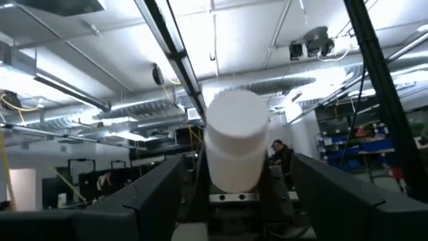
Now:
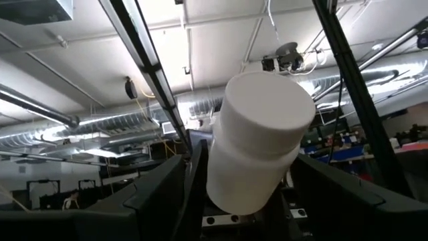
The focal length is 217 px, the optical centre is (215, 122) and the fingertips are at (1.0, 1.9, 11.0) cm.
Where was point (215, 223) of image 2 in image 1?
[226, 200]
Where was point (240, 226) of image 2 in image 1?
[247, 203]
